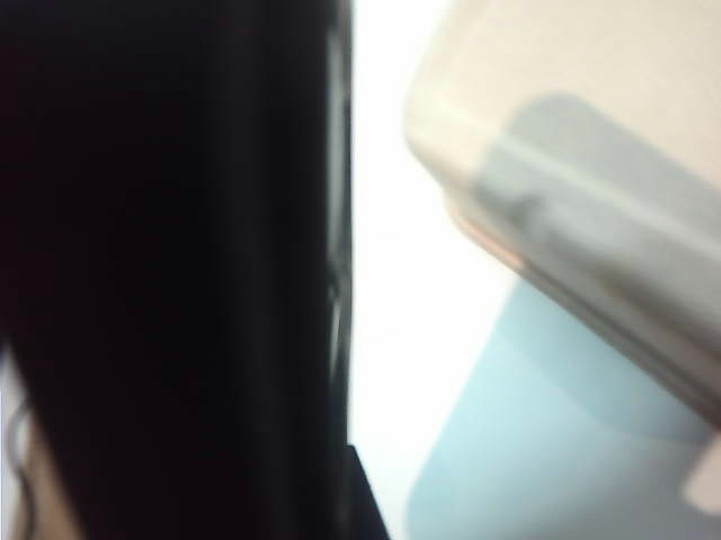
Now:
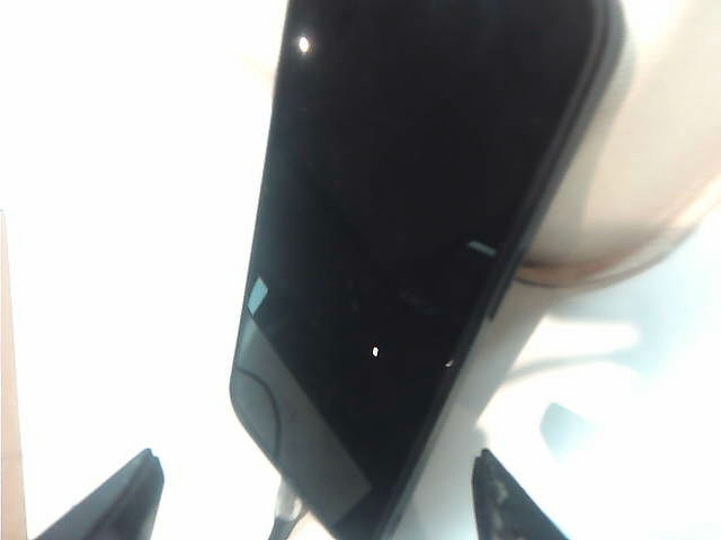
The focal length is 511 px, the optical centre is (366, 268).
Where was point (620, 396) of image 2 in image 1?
out of view
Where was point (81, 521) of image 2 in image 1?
on the gripper
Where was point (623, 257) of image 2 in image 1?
out of view
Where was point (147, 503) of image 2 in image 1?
on the gripper
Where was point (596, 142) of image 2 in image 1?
out of view
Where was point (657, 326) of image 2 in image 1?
out of view
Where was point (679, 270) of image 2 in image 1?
out of view
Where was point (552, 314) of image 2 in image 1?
out of view
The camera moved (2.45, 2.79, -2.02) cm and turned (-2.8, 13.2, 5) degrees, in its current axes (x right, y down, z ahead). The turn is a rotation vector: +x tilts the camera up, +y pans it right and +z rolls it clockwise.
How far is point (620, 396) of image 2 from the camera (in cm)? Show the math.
Same point in image 1: out of view, so can't triangulate
Estimated depth ≈ 14.2 cm
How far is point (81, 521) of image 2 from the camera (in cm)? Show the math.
Same point in image 1: it moves with the camera, so can't triangulate
Estimated depth ≈ 7.6 cm
